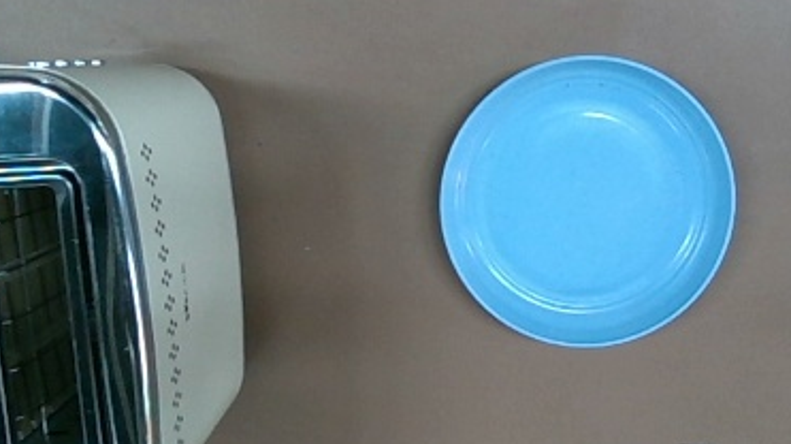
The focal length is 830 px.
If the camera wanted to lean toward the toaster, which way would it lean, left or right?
left

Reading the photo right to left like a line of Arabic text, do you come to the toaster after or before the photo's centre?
after

